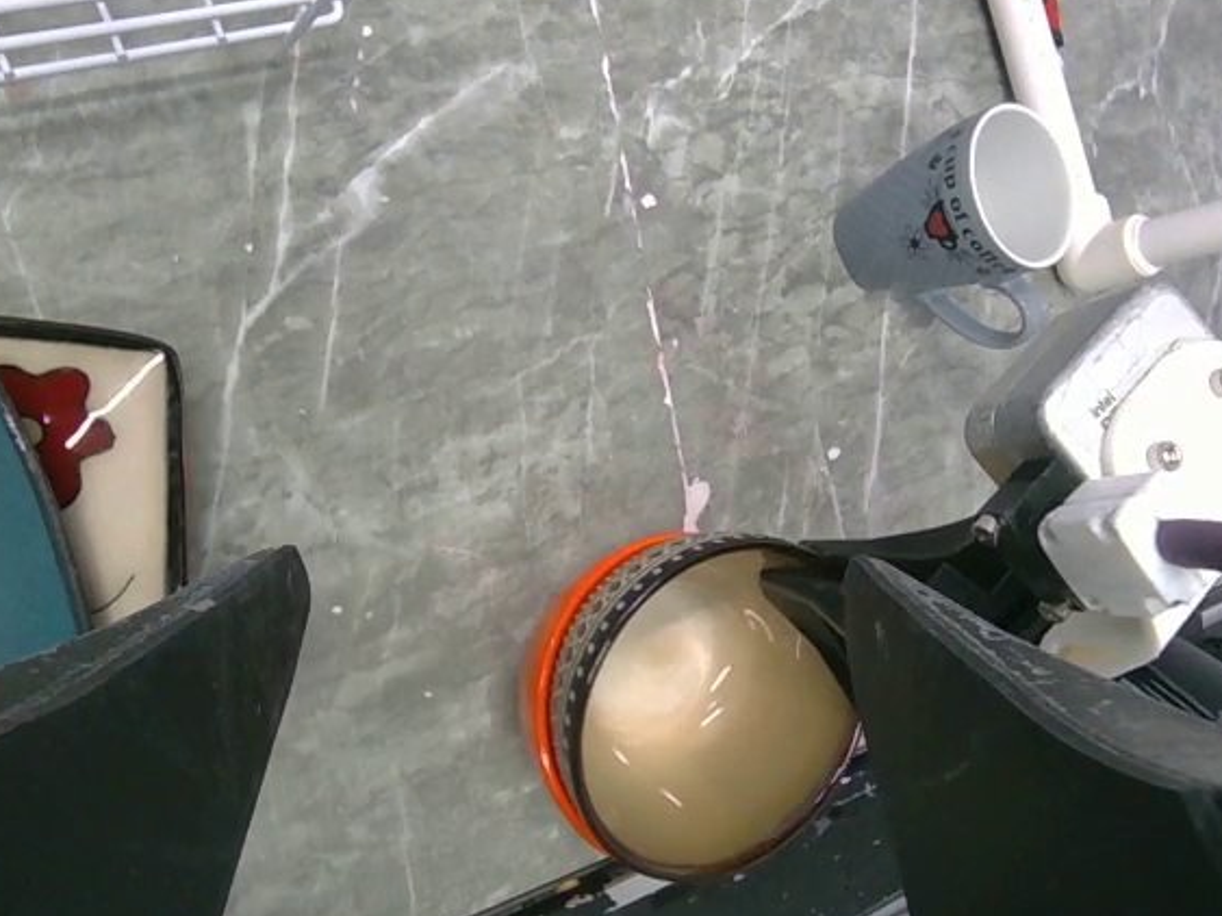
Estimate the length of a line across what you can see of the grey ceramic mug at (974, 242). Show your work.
Actual span: about 8.1 cm
Opposite edges: (905, 289), (1069, 180)
Span in the image = sqrt((1069 - 905)^2 + (289 - 180)^2) = 197 px
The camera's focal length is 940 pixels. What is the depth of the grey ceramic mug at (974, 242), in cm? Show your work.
Depth = focal length * actual span / span in the image = 940 * 8.1 / 197 = 38.6 cm
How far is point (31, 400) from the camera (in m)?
0.249
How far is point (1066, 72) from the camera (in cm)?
55.3
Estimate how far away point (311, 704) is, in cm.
31.1
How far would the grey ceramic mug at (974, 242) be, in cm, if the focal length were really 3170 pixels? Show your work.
Depth = focal length * actual span / span in the image = 3170 * 8.1 / 197 = 130.3 cm
